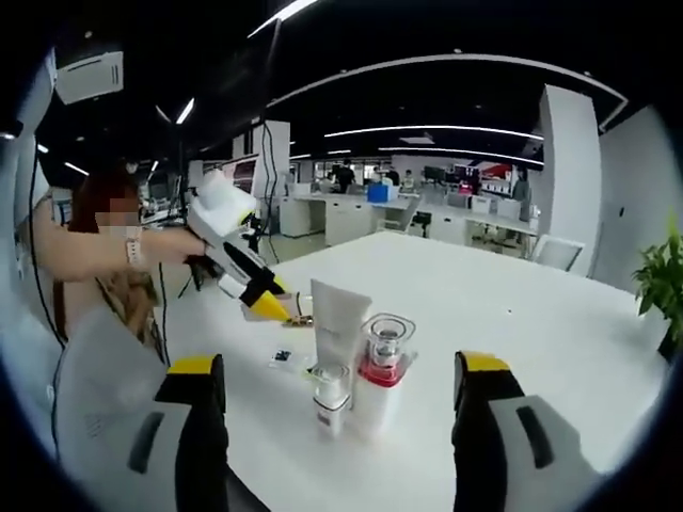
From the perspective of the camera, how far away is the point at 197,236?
0.764ft

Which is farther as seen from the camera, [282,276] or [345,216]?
[345,216]

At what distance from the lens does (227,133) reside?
524 millimetres

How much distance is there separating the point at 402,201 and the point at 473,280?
2732mm

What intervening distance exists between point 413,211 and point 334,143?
389.1 cm

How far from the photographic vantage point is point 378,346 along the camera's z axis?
16.5cm

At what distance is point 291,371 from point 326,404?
6.16 inches

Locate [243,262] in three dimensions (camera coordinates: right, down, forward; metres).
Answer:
(-0.130, 0.010, 0.290)

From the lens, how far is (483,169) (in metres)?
4.278

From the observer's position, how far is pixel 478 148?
418.4 centimetres

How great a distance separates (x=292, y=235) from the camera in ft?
12.829

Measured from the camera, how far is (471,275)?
659 millimetres

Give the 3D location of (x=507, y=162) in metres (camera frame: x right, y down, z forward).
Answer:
(4.080, -2.260, 3.976)

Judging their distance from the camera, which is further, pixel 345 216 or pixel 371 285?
pixel 345 216

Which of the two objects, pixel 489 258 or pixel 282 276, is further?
pixel 489 258

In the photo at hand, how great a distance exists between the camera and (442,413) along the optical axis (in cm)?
22.3

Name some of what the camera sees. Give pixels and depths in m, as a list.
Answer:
- upright products [379, 400]: 0.166 m

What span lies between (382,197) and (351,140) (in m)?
2.853
